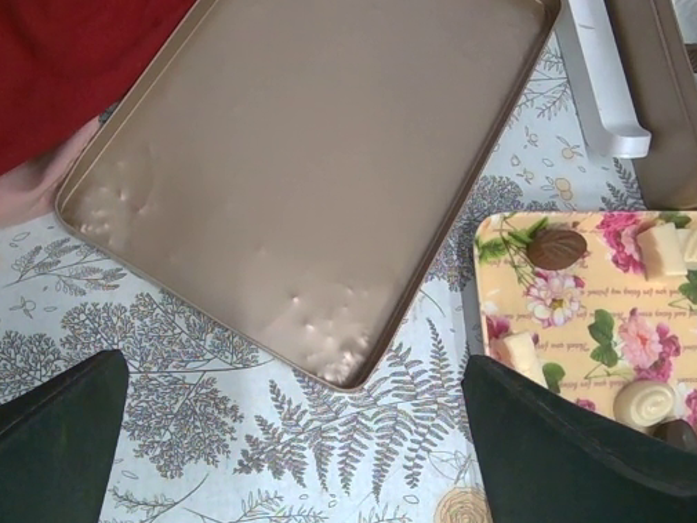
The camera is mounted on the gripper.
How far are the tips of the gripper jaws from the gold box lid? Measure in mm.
241 mm
